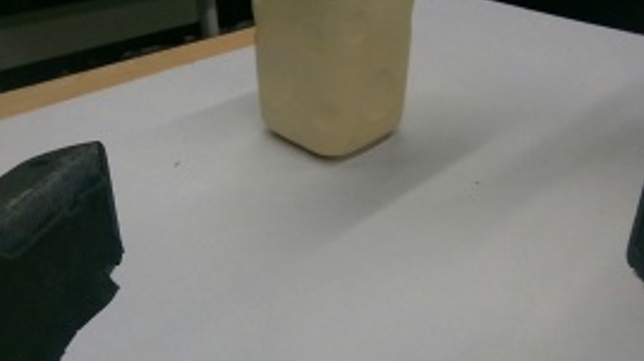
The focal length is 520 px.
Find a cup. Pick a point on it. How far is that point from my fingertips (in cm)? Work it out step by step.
Where the fingertips would meet: pixel (360, 159), depth: about 10.8 cm
Cup: pixel (333, 49), depth: about 29.3 cm
Forward = object depth - fingertip depth = 29.3 - 10.8 = 18.5 cm
Right of the fingertips: about -0.7 cm
Down from the fingertips: about -7.1 cm
Distance = sqrt(forward^2 + right^2 + down^2) = sqrt(18.5^2 + (-0.7)^2 + (-7.1)^2) = 19.8 cm
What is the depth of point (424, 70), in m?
0.479
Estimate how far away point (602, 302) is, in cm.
24.6
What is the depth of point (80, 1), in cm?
174.9
